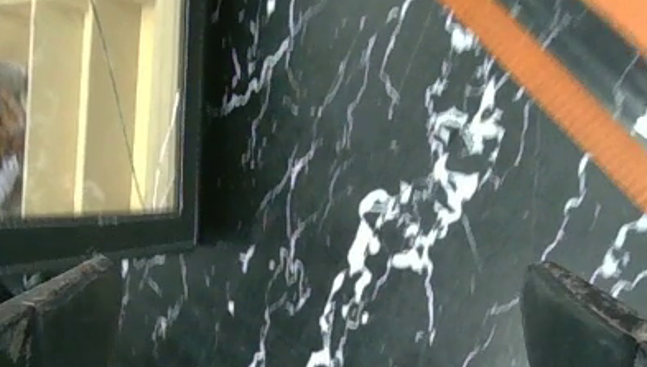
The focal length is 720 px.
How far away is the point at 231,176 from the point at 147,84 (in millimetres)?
95

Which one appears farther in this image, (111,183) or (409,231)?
(409,231)

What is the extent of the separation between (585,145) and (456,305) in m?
0.11

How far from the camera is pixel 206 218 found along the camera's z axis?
482mm

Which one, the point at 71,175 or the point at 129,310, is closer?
the point at 71,175

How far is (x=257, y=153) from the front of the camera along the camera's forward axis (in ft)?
1.52

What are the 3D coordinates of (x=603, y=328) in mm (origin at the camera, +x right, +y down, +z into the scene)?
(40, 21, 100)

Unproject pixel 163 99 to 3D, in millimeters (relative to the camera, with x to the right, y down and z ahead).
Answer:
(-91, -48, 415)

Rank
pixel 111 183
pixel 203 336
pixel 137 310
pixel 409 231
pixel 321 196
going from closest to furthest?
1. pixel 111 183
2. pixel 409 231
3. pixel 321 196
4. pixel 203 336
5. pixel 137 310

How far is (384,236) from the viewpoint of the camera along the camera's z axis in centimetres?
41.6

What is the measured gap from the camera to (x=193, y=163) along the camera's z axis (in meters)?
0.43

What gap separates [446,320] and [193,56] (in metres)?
0.21

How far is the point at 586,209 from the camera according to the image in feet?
1.17

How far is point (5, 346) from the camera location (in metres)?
0.10

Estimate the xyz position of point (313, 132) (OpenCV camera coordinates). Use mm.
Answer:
(-5, -31, 443)

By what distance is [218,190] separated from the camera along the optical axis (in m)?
0.48

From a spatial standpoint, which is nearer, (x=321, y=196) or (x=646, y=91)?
(x=646, y=91)

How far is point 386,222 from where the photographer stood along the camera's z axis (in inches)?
16.34

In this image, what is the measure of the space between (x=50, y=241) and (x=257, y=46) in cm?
19.5

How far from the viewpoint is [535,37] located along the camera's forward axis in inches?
14.69

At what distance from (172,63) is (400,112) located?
5.35 inches

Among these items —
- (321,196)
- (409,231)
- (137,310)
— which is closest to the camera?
(409,231)

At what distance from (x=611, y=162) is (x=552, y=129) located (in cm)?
3.5
